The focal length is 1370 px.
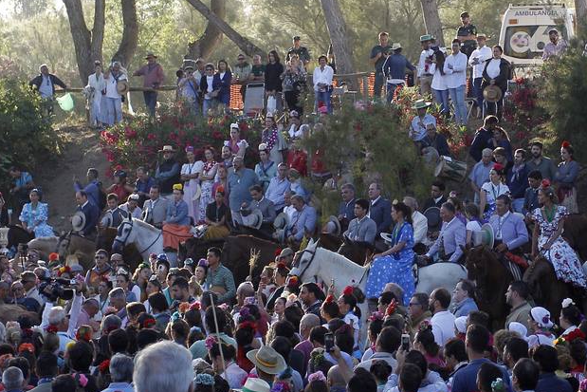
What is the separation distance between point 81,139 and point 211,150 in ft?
33.7

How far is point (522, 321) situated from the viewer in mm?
13169

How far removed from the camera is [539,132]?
21.8 meters

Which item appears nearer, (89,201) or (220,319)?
(220,319)

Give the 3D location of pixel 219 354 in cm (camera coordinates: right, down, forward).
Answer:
(-56, 120, 1048)

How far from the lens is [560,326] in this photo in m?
13.2

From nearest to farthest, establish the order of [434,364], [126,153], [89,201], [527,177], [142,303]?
[434,364] < [142,303] < [527,177] < [89,201] < [126,153]

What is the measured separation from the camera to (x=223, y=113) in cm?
2798

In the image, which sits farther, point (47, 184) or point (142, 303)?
point (47, 184)

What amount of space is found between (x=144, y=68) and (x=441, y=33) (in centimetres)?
702

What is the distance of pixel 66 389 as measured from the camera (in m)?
8.05

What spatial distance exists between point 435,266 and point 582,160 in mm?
5445

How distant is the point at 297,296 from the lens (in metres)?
14.1

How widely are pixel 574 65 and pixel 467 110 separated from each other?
148 inches

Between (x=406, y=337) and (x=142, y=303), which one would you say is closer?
(x=406, y=337)

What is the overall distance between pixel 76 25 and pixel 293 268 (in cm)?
1996

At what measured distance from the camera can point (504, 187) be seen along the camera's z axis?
1853 cm

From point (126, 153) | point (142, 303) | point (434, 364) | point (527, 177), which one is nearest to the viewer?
point (434, 364)

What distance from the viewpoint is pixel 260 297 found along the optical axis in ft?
51.0

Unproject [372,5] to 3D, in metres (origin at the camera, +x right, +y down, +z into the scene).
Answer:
(2.80, -6.78, 48.34)

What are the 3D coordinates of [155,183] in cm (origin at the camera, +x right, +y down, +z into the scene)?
(-247, -23, 2460)

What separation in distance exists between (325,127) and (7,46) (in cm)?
3892

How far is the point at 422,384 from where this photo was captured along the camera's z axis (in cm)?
878
